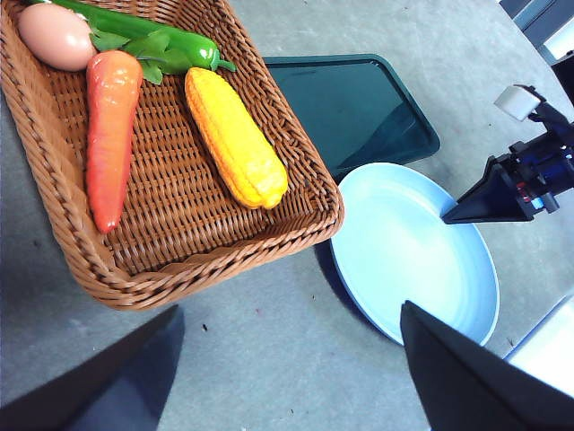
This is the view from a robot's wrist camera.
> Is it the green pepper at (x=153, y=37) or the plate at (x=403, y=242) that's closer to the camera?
The green pepper.
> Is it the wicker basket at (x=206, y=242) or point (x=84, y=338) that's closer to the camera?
Point (x=84, y=338).
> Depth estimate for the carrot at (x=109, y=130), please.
284mm.
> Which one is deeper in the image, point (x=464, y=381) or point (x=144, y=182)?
Point (x=144, y=182).
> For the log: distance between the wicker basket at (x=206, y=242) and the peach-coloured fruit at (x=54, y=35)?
186mm.
